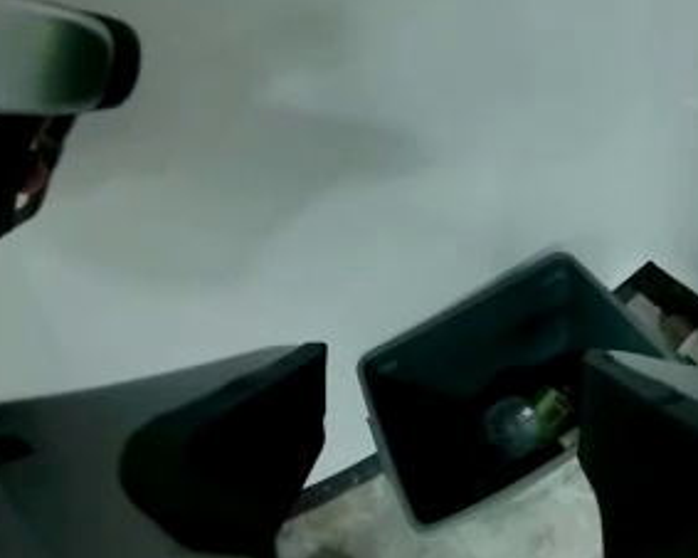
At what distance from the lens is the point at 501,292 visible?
0.39 meters

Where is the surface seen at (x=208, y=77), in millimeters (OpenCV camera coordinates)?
(-90, -114, 206)

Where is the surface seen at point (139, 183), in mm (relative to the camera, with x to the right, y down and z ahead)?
(-141, -55, 239)

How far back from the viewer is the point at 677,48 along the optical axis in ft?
0.81

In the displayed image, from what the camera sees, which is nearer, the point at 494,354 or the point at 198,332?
the point at 198,332

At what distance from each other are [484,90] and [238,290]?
254 millimetres

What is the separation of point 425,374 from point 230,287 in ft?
0.80

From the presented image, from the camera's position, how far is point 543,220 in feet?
1.19

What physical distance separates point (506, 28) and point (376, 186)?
0.530 ft

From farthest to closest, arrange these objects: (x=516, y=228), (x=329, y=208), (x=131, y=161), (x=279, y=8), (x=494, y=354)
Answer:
(x=494, y=354) → (x=516, y=228) → (x=329, y=208) → (x=131, y=161) → (x=279, y=8)

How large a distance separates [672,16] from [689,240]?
32.5cm

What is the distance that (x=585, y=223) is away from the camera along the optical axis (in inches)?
15.27

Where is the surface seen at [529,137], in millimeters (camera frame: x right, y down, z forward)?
(159, -124, 288)

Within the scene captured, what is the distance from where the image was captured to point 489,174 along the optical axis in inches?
11.93

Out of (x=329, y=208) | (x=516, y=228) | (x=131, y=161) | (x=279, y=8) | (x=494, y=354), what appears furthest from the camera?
(x=494, y=354)

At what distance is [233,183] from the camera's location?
25.4 centimetres

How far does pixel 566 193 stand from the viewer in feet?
1.14

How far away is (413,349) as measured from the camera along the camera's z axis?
413 millimetres

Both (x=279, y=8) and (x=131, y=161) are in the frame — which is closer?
(x=279, y=8)

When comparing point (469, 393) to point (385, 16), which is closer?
point (385, 16)

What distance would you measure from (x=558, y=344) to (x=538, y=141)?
28.8 cm

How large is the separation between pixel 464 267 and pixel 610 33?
27.7 cm

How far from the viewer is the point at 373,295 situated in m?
0.36
